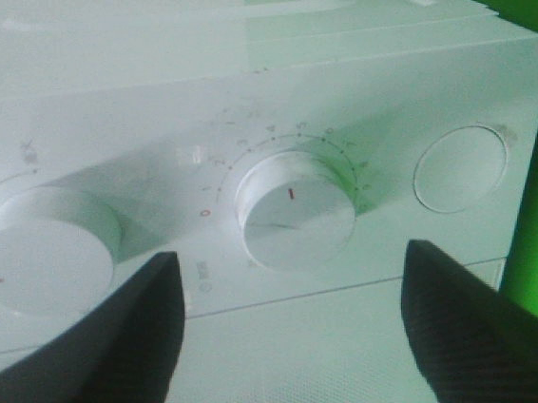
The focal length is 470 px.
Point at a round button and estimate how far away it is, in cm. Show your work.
Position in the image: (45, 262)
Edge pixels: (34, 314), (61, 189)
Span in pixels = sqrt((61 - 34)^2 + (314 - 189)^2) = 128 px
Real span ≈ 3.8 cm
Distance = focal length * real span / span in pixels = 470 * 3.8 / 128 = 14.0 cm
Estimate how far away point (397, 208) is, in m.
0.171
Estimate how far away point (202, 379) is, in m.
0.195
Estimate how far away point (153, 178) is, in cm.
14.6
